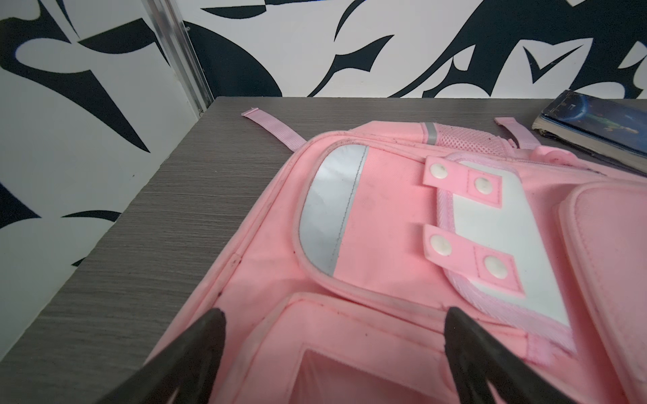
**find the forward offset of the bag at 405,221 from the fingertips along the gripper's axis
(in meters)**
Still 0.074 meters.

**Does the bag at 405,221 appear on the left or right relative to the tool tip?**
Right, judging by the image.

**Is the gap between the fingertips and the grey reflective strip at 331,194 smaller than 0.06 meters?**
no

